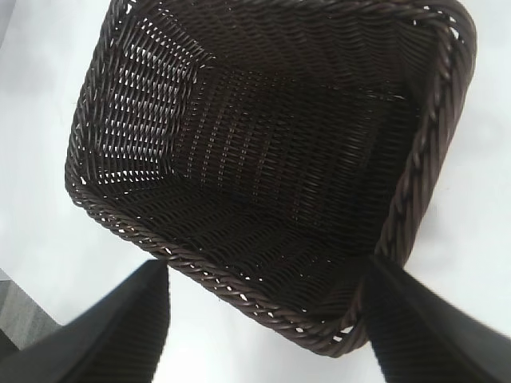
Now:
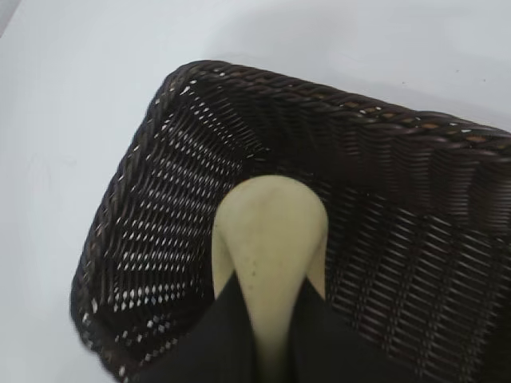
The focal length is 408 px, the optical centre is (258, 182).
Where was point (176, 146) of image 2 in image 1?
[131, 57]
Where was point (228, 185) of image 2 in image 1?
[186, 91]
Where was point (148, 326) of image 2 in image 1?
[125, 193]
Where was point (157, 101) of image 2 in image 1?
[108, 20]
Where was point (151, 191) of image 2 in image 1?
[115, 95]
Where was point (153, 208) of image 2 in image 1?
[120, 109]
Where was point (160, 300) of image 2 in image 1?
[137, 180]
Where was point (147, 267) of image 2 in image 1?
[124, 157]
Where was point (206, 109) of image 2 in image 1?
[150, 24]
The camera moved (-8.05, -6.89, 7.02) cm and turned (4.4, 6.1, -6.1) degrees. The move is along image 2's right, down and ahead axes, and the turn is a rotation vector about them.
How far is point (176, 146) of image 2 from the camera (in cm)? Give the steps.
Same point in image 1: (131, 57)
Lens distortion: small
Corrected for the turn = (131, 57) rotated by (-4.4, -6.1, 6.1) degrees = (98, 71)
Shift in x = 98 − 176 = -78 px
Pixels from centre = 98 − 258 = -160 px
Depth = (focal length × move right − pixels from centre × move ahead) ÷ shift = (408 × (-8.05) − (-160) × 7.02) ÷ (-78) = (-3284.4 − (-1123.2)) ÷ (-78) = -2161.2 ÷ (-78) = 27.7 cm
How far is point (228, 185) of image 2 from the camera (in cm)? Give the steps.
Same point in image 1: (186, 91)
Lens distortion: small
Corrected for the turn = (186, 91) rotated by (-4.4, -6.1, 6.1) degrees = (150, 112)
Shift in x = 150 − 228 = -78 px
Pixels from centre = 150 − 258 = -108 px
Depth = (focal length × move right − pixels from centre × move ahead) ÷ shift = (408 × (-8.05) − (-108) × 7.02) ÷ (-78) = (-3284.4 − (-758.16)) ÷ (-78) = -2526.24 ÷ (-78) = 32.4 cm
